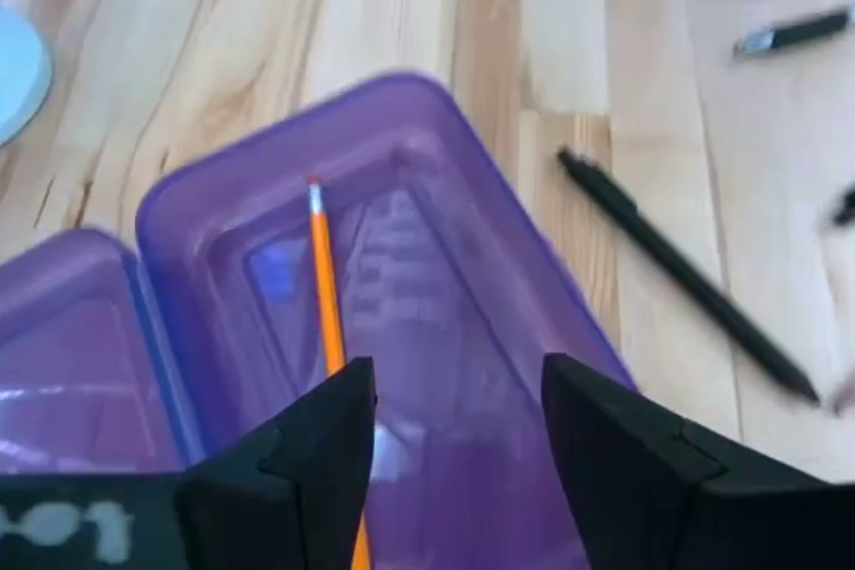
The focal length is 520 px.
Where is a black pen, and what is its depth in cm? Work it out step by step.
Position in the image: (589, 175)
Edge pixels: (561, 149), (815, 402)
Apparent size = √((815 − 561)² + (402 − 149)²) = 359 px
Physical size ≈ 14.8 cm
Distance = focal length × physical size ÷ apparent size = 520 × 14.8 ÷ 359 = 21.4 cm
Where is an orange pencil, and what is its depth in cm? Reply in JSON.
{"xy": [321, 227], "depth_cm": 22.9}
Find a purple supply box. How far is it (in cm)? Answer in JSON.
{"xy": [462, 302], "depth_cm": 22.1}
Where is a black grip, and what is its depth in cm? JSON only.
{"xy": [817, 29], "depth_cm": 25.6}
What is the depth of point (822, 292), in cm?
21.4
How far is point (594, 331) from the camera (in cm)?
18.4
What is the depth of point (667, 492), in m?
0.06
